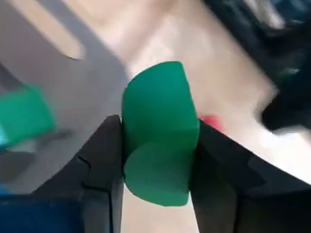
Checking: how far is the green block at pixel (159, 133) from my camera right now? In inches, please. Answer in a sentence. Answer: The range from the camera to the green block at pixel (159, 133) is 3.2 in.
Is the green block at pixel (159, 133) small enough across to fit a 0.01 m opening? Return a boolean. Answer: False
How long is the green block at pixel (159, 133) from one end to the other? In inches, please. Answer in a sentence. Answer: The estimate for the length of the green block at pixel (159, 133) is 1.8 in.
